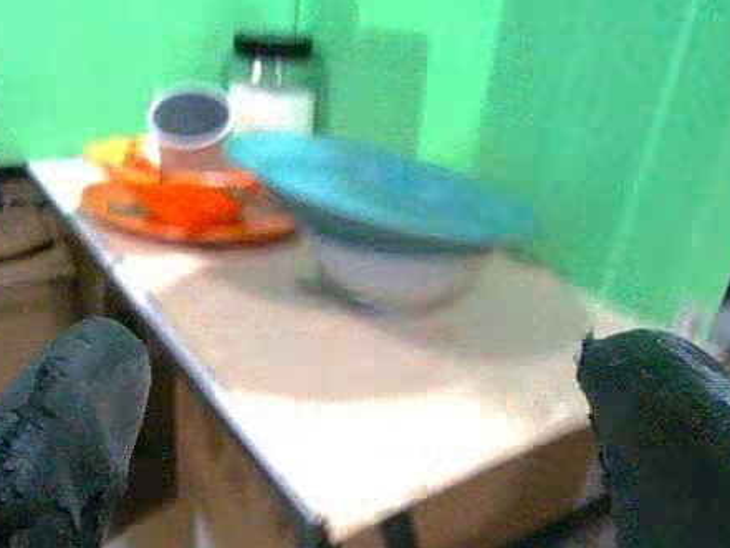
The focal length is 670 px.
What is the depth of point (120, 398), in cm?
8.9
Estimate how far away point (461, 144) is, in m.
0.63
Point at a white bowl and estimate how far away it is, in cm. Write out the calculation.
Position in the image: (396, 280)
Edges: (319, 267), (470, 286)
Apparent size = sqrt((470 - 319)^2 + (286 - 267)^2) = 152 px
Physical size ≈ 10.6 cm
Distance = focal length * physical size / apparent size = 670 * 10.6 / 152 = 46.7 cm
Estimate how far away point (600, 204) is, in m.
0.52
